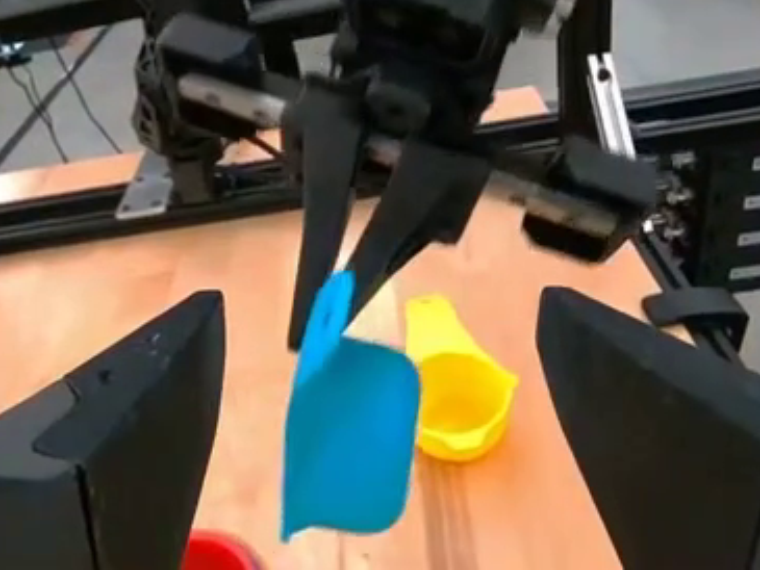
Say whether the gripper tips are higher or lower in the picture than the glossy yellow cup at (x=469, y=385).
Higher
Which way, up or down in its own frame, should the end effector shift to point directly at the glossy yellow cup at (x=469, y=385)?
Down
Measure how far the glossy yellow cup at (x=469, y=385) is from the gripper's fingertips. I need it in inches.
Approx. 12.4 inches
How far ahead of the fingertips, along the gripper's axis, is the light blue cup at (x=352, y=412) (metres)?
Approx. 0.092 metres
